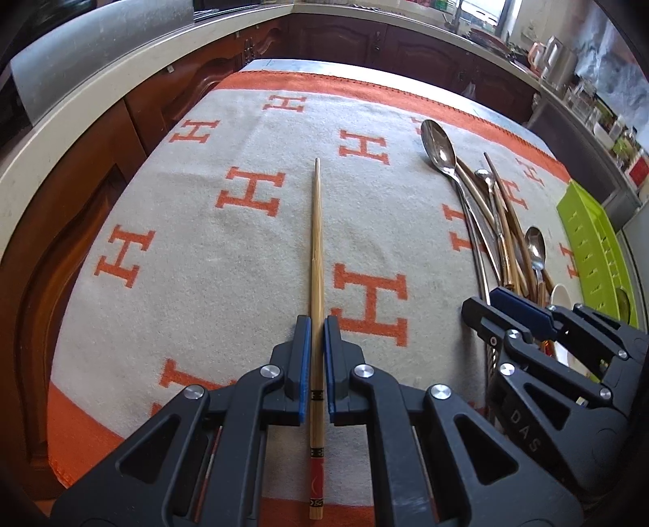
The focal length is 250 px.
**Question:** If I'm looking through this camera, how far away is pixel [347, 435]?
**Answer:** 10.2 centimeters

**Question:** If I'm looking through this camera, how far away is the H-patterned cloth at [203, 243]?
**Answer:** 15.0 centimeters

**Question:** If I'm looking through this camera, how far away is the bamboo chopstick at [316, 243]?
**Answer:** 15.3 centimeters

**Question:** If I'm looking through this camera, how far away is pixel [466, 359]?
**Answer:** 12.4 centimeters

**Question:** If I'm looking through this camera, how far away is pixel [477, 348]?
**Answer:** 12.8 centimeters

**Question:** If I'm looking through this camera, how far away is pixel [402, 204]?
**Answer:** 18.1 centimeters

